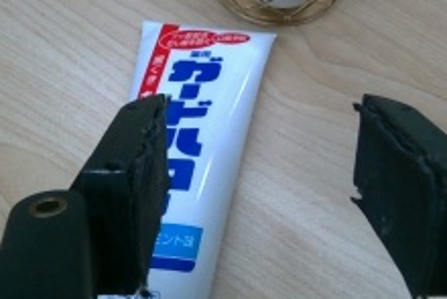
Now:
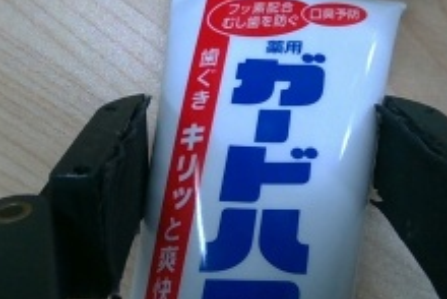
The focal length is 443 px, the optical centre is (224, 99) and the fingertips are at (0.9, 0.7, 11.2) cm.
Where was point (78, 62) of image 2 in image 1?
[86, 73]
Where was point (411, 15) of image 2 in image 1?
[285, 42]
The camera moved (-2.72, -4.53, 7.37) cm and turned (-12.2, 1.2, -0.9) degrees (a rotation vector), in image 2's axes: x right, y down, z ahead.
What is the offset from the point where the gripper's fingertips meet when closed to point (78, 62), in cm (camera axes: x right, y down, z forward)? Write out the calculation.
Same point in image 1: (86, 73)
Lens distortion: small
With the camera's turn undone = (86, 73) rotated by (12.2, -1.2, 0.9) degrees = (72, -27)
Shift in y = -27 - 62 = -89 px
Pixels from centre = -27 - 99 = -126 px
Depth = (focal length * move down - pixels from centre * move ahead) / shift = (443 * (-4.53) - (-126) * 7.37) / (-89) = (-2006.79 - (-928.62)) / (-89) = -1078.17 / (-89) = 12.1 cm
Right of the camera = (x - centre x) * depth / focal length = (78 - 224) * 12.1 / 443 = -4.0 cm
Down from the camera = (y - centre y) * depth / focal length = (62 - 99) * 12.1 / 443 = -1.0 cm
From the fingertips = (right, down, depth) - fingertips = (-4.0, -1.0, 12.1) - (0.9, 0.7, 11.2) = (-4.9, -1.7, 0.9) cm
Is that point where the fingertips would close? maybe
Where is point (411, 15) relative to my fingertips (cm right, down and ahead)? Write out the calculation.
Same point in image 1: (285, 42)
Lens distortion: small
With the camera's turn undone = (285, 42) rotated by (12.2, -1.2, 0.9) degrees = (280, -57)
Shift in x = 280 - 411 = -131 px
Pixels from centre = 280 - 224 = 56 px
Depth = (focal length * move right - pixels from centre * move ahead) / shift = (443 * (-2.72) - 56 * 7.37) / (-131) = (-1204.96 - 412.72) / (-131) = -1617.68 / (-131) = 12.3 cm
Right of the camera = (x - centre x) * depth / focal length = (411 - 224) * 12.3 / 443 = 5.2 cm
Down from the camera = (y - centre y) * depth / focal length = (15 - 99) * 12.3 / 443 = -2.3 cm
From the fingertips = (right, down, depth) - fingertips = (5.2, -2.3, 12.3) - (0.9, 0.7, 11.2) = (4.3, -3.0, 1.1) cm
Is that point where the fingertips would close? no
